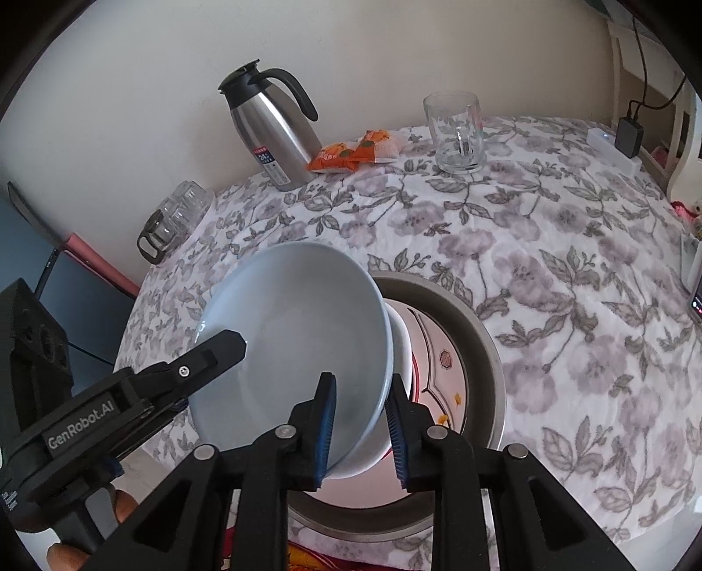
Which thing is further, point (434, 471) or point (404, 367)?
point (404, 367)

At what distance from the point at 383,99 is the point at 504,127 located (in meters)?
0.251

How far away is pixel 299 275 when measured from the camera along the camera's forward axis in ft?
0.463

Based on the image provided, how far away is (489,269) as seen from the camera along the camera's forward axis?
26.9 centimetres

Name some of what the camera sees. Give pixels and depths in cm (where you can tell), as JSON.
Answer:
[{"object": "wide metal basin", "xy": [487, 351], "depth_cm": 17.9}, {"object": "clear glass mug", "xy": [456, 131]}, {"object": "steel thermos jug", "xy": [272, 131], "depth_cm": 38.5}, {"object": "floral tablecloth", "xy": [548, 263], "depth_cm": 24.3}]

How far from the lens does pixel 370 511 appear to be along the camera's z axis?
157 millimetres

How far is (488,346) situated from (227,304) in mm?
178

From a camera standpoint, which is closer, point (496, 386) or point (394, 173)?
point (496, 386)

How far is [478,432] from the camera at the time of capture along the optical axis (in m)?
0.158

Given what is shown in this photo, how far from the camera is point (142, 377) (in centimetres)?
7.7

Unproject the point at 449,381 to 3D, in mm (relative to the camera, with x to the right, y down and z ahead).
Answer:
(72, 56, 194)

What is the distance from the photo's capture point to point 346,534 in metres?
0.152

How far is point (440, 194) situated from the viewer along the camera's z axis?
34.3 centimetres

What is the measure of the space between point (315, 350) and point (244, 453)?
7.7cm

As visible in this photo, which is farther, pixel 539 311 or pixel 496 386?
pixel 539 311

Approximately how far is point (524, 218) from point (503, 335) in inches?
6.29

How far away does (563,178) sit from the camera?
0.900ft

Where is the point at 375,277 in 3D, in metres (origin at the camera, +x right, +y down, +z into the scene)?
(0.018, -0.030, 0.248)
